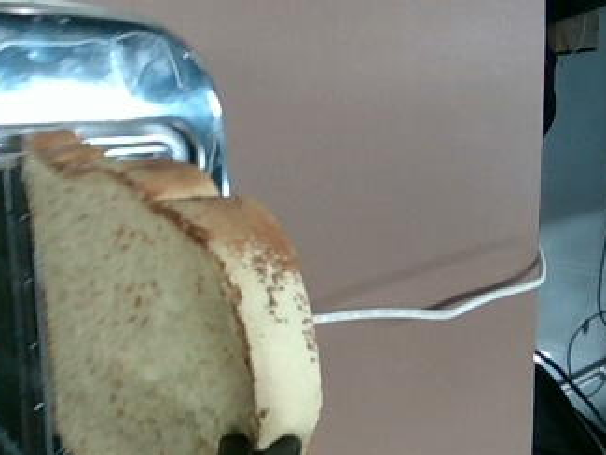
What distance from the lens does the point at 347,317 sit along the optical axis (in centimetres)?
58.2

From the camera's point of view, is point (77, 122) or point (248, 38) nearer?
point (77, 122)

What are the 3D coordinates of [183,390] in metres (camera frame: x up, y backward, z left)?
(-0.038, -0.169, 0.028)

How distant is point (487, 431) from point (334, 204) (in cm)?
31.9

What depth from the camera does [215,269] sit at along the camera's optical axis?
156 mm

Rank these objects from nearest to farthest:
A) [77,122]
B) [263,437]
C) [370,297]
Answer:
[263,437] < [77,122] < [370,297]

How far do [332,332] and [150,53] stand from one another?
35.8 centimetres

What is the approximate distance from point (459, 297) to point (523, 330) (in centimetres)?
11.5

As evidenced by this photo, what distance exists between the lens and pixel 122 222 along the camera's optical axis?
0.605 feet

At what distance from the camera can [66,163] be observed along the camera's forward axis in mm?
215

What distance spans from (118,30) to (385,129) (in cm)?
35.5

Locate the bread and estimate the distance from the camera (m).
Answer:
(144, 368), 0.181 m

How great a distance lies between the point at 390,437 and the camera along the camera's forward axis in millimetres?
640

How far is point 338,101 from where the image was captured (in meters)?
0.55

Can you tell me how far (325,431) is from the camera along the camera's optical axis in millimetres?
590

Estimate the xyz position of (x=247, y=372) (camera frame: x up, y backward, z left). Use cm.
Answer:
(-3.0, -15.1, 1.2)

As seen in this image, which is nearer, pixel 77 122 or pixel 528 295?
pixel 77 122

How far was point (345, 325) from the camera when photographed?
0.59 meters
